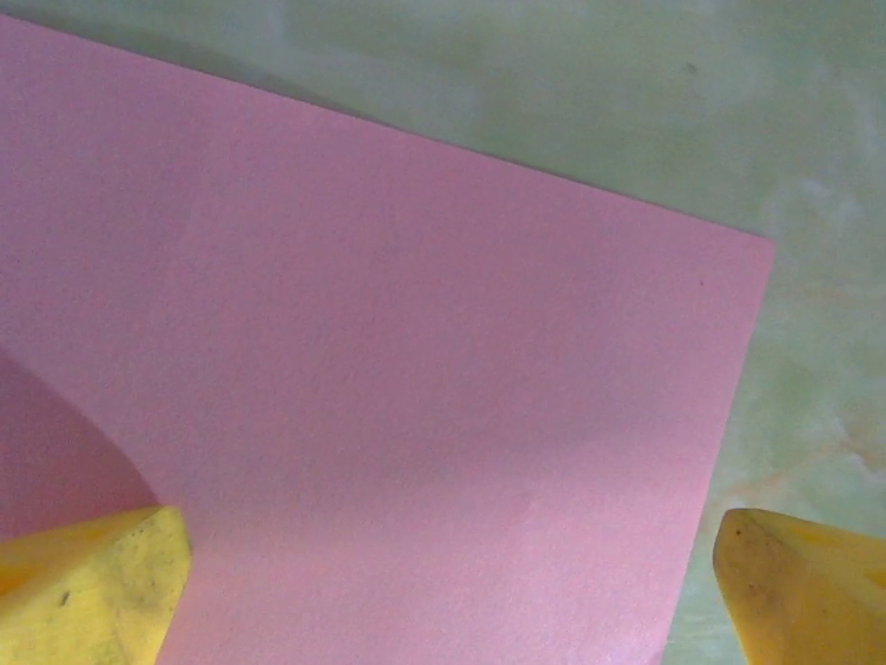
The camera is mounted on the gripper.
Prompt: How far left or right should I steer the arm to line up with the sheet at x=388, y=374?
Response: 0.011 metres left

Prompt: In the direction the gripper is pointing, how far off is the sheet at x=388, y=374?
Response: around 0.014 metres

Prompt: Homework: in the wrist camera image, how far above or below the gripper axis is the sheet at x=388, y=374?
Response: 0.018 metres up

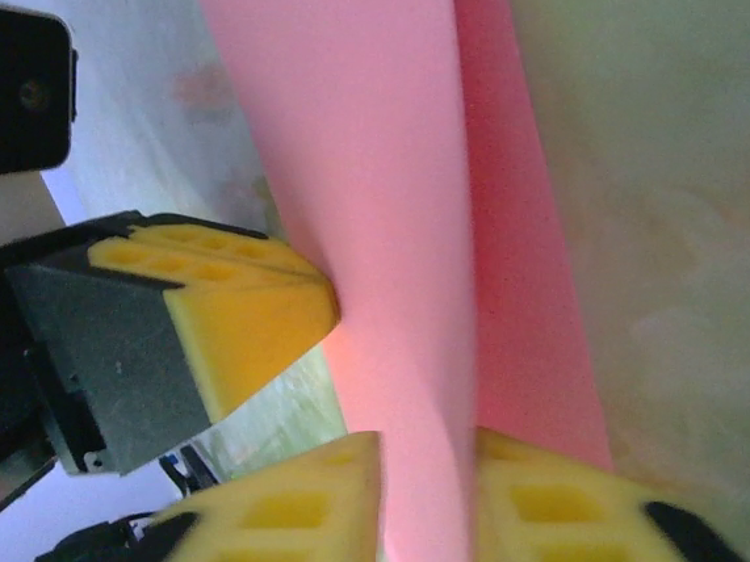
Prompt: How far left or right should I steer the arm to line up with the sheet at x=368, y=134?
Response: 0.011 metres left

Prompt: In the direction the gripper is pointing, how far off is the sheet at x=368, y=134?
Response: around 0.037 metres

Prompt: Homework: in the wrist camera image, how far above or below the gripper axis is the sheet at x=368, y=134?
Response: 0.050 metres up

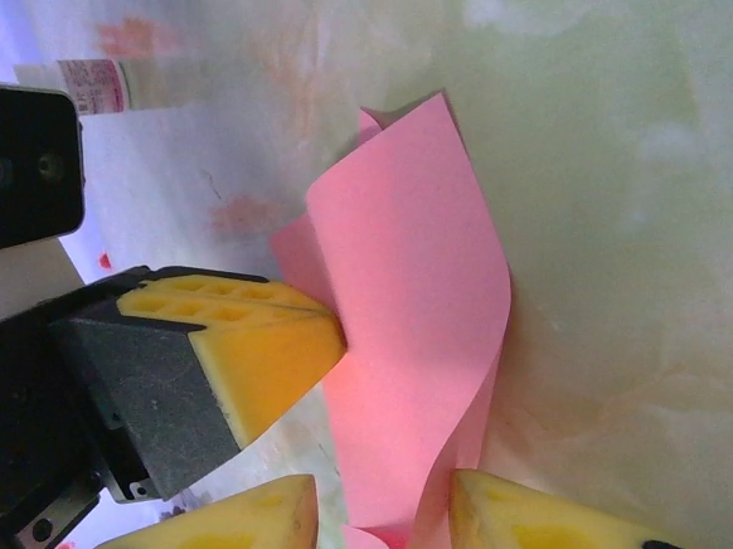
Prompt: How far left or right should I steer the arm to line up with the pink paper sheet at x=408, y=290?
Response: 0.006 metres right

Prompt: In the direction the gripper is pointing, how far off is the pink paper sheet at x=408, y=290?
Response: around 0.031 metres

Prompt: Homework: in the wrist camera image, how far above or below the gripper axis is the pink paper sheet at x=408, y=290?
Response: 0.029 metres up

